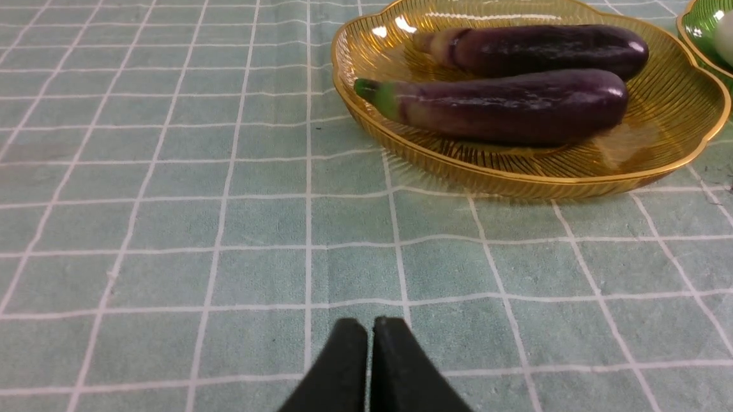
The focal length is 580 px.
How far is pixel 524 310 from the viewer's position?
0.271 meters

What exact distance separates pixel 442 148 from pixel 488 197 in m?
0.052

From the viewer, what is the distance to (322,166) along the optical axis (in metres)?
0.351

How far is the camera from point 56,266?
0.932 feet

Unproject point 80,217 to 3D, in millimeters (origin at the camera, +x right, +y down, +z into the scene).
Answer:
(-154, 6, 311)

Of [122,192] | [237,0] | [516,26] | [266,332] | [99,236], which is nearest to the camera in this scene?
[266,332]

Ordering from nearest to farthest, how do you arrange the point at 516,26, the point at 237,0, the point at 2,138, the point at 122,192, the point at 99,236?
the point at 99,236, the point at 122,192, the point at 2,138, the point at 516,26, the point at 237,0

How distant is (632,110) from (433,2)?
16.8cm

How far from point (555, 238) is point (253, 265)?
0.523 feet

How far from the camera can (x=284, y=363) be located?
24.5 centimetres

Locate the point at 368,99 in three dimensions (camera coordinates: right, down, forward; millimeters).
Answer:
(1, -68, 368)

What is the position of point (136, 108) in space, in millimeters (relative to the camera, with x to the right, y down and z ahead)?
(-157, -67, 394)

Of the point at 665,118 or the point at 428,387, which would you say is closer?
the point at 428,387

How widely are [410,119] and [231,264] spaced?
14.5 cm

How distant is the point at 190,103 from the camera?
1.319 ft

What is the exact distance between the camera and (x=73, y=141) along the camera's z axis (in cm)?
36.4

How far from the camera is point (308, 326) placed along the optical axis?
0.853ft

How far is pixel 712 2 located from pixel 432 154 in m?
0.327

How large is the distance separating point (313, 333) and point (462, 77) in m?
0.256

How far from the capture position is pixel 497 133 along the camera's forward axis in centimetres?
35.6

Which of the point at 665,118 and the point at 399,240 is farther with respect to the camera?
the point at 665,118

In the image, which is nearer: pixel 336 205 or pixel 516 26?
pixel 336 205

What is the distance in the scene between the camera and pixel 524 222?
1.046 feet
